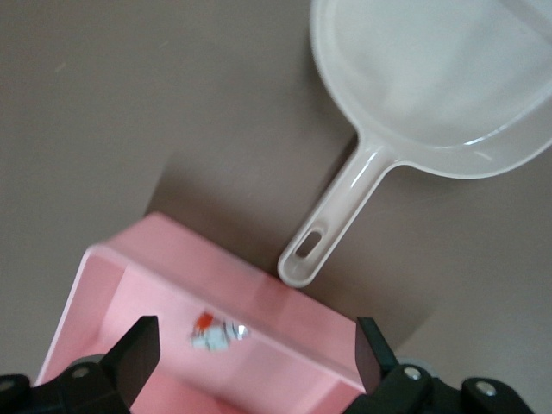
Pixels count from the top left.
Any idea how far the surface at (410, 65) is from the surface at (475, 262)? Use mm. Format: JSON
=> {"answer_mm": 210}
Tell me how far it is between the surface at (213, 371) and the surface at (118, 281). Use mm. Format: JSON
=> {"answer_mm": 171}
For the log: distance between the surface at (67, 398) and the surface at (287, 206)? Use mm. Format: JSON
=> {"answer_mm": 264}
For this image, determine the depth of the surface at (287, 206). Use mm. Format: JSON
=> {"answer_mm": 341}
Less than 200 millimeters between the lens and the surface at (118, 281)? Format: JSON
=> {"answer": false}
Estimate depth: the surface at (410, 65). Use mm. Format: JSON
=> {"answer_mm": 281}
